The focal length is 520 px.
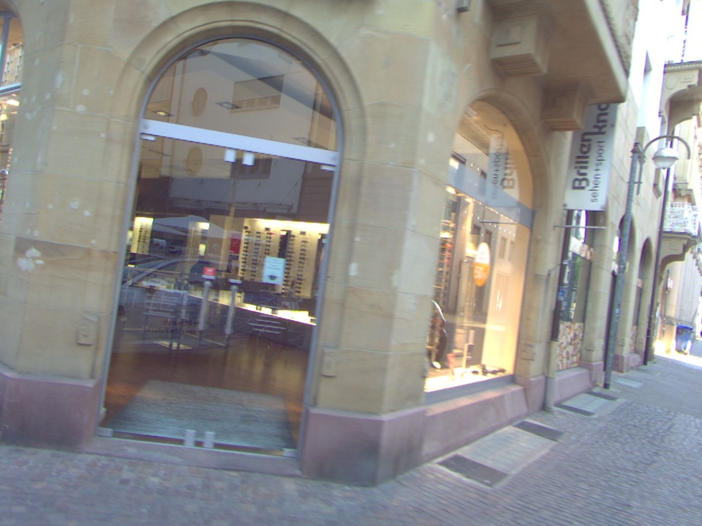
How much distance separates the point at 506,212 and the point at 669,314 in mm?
22999

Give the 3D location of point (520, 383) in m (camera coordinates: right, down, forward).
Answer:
(2.20, 1.51, 7.03)

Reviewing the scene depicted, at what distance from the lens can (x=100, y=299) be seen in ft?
11.4

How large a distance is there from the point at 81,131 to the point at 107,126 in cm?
17

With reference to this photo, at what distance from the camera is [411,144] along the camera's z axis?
151 inches

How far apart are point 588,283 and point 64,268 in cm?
970

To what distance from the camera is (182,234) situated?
1667cm

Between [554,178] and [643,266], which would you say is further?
[643,266]

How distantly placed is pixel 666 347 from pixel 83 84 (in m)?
27.4

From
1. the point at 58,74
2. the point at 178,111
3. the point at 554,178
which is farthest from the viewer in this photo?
the point at 554,178

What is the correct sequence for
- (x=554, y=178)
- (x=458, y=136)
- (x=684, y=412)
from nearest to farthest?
1. (x=458, y=136)
2. (x=554, y=178)
3. (x=684, y=412)

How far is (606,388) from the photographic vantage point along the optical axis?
1069 cm

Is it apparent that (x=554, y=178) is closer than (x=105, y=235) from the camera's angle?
No

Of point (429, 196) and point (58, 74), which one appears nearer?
point (58, 74)

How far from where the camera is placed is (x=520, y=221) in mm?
6876

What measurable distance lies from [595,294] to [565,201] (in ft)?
12.0

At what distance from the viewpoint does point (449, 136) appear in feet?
14.1

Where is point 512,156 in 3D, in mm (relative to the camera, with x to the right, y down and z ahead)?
(2219, -1429, 7433)

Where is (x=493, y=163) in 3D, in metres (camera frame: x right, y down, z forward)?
(2.06, -1.40, 7.75)

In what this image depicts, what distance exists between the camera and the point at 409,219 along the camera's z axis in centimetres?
386

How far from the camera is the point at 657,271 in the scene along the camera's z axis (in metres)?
17.4

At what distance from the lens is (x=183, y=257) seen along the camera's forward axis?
652 inches

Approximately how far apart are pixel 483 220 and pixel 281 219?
3924mm
